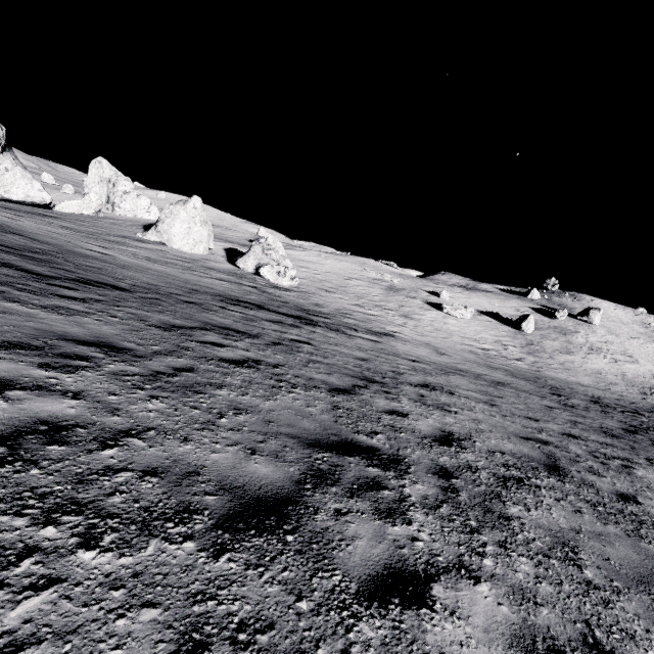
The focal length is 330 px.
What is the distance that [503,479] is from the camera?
484 cm

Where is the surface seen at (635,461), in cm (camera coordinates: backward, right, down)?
(-837, 788, 344)

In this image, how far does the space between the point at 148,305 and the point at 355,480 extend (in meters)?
7.73

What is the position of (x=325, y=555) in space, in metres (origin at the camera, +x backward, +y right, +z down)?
(-2.43, -0.01, 1.70)

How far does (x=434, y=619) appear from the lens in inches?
86.2

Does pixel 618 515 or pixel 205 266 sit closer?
pixel 618 515

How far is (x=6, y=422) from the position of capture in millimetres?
2732

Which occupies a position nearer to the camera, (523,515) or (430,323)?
(523,515)

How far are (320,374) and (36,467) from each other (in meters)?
5.45

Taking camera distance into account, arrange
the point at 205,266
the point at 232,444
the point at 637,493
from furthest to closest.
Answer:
the point at 205,266 > the point at 637,493 > the point at 232,444

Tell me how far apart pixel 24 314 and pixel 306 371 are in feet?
16.5

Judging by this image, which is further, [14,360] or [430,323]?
[430,323]

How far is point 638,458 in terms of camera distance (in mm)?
8789

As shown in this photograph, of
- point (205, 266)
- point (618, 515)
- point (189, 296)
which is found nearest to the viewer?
point (618, 515)

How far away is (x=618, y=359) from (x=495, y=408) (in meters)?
38.3

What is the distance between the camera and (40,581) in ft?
5.53

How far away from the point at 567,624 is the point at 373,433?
9.33 feet

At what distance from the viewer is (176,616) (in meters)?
1.72

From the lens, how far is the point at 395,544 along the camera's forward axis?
2783 mm

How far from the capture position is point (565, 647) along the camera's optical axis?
7.56 ft

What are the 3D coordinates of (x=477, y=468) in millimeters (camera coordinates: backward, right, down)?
(-4965, 2288, 2149)

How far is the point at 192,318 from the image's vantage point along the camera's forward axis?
8953mm

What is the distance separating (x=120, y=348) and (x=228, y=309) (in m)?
7.23
